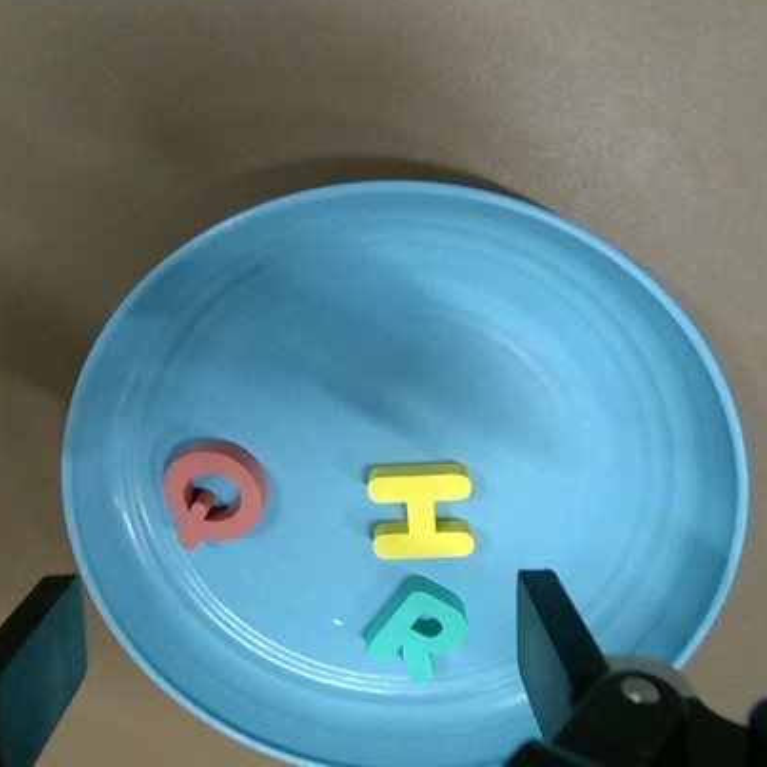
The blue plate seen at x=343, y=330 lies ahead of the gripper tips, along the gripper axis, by 0.062 meters.
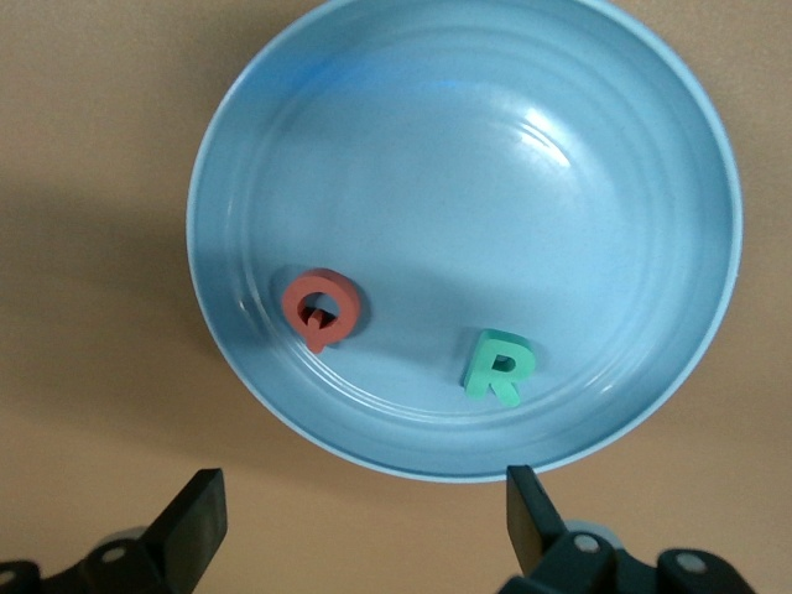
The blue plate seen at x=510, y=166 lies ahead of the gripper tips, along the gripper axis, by 0.024 meters.
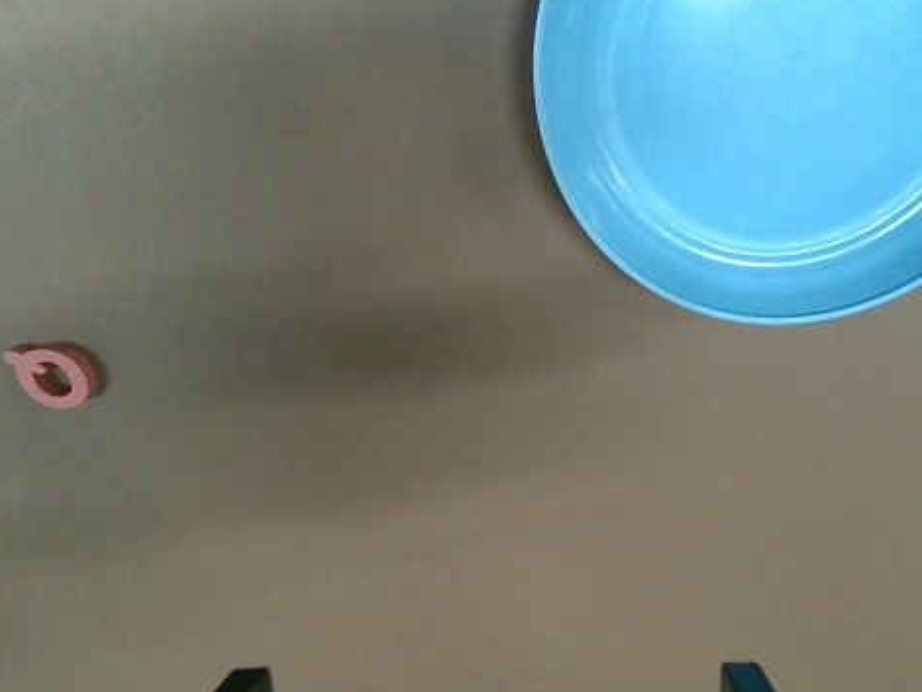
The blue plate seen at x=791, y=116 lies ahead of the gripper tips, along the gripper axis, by 0.147 meters.
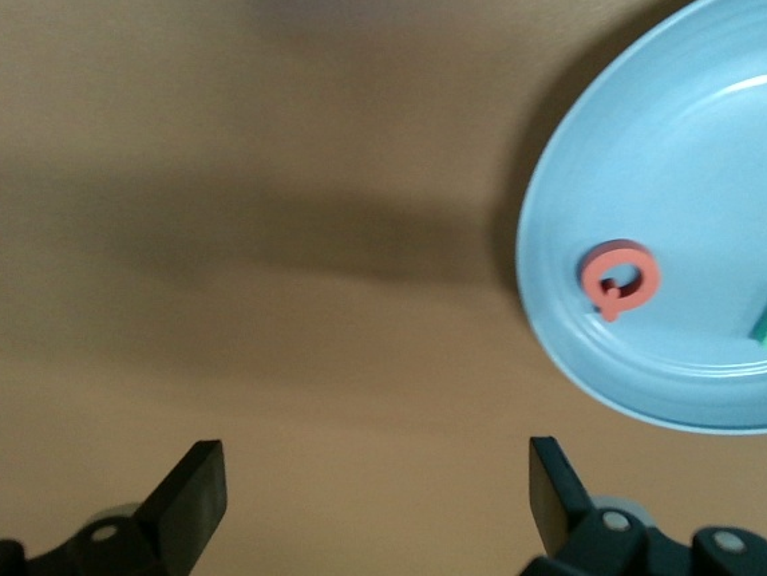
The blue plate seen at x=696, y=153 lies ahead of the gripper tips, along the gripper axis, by 0.048 meters.
